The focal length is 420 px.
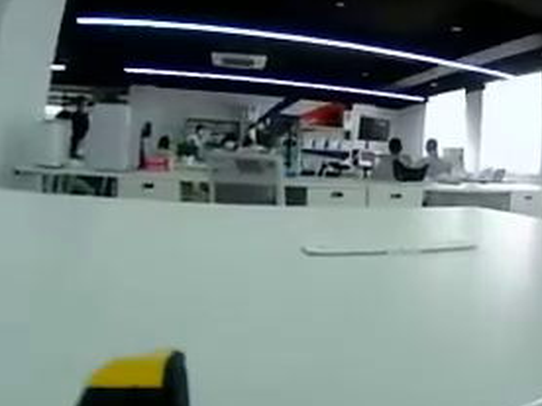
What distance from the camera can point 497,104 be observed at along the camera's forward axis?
5.256 meters

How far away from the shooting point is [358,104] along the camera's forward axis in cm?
602.3

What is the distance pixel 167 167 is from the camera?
126.14 inches

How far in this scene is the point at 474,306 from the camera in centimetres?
35.9

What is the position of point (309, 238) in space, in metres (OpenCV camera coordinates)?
(0.066, 0.062, 0.729)

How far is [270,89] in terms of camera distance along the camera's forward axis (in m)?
6.196

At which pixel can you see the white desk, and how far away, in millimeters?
(171, 283), 445 millimeters

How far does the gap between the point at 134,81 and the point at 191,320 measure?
20.960 feet

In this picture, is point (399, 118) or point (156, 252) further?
point (399, 118)

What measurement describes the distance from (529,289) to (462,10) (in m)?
4.468

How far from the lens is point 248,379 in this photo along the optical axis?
0.250 metres

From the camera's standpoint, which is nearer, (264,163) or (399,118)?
(264,163)

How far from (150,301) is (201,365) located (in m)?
0.138

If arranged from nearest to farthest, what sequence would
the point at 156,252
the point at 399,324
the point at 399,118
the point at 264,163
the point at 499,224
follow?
the point at 399,324 → the point at 156,252 → the point at 499,224 → the point at 264,163 → the point at 399,118

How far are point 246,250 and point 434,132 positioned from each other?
19.008 feet

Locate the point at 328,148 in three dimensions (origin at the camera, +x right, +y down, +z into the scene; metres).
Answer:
(0.860, -0.819, 6.111)

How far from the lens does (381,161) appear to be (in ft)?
12.151

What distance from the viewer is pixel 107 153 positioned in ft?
8.132
